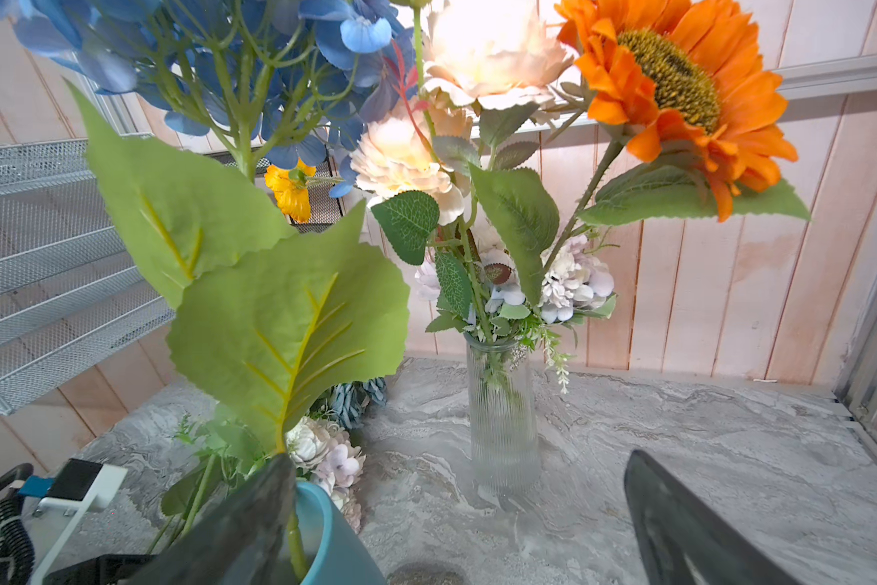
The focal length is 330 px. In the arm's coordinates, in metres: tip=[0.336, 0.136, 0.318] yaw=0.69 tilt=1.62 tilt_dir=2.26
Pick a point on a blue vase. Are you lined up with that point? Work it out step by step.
Blue vase: pixel (345, 565)
Where the gripper would land if it went straight down: below the picture
Offset right in the picture: about -0.073 m
Offset up in the picture: about 0.038 m
Picture right, in the arm's axes = (cos(yaw), sin(yaw)) = (cos(0.69), sin(0.69)) = (0.771, 0.637)
Picture up, in the arm's axes = (-sin(yaw), cos(yaw)) = (-0.637, 0.771)
Move = offset right * picture right + offset up * picture up = -0.073 * (0.771, 0.637) + 0.038 * (-0.637, 0.771) = (-0.080, -0.017) m
New position = tip + move = (0.336, 0.136) + (-0.080, -0.017) = (0.256, 0.119) m
Length of the move = sqrt((-0.080)^2 + (-0.017)^2) = 0.082 m
Lined up (within 0.02 m)? 0.082 >= 0.02, so no
